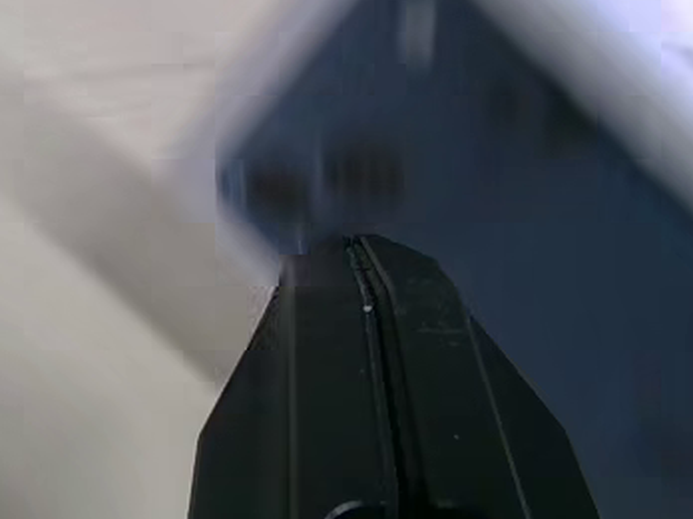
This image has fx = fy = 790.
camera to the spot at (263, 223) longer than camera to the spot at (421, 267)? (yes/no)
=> Yes.
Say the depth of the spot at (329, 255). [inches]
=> 3.2
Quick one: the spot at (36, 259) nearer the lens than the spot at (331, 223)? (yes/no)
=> No.
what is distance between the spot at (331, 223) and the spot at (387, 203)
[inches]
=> 0.3
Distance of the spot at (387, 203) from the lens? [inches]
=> 4.4
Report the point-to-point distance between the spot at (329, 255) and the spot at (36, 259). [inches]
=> 6.0
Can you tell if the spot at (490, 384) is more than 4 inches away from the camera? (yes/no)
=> No.
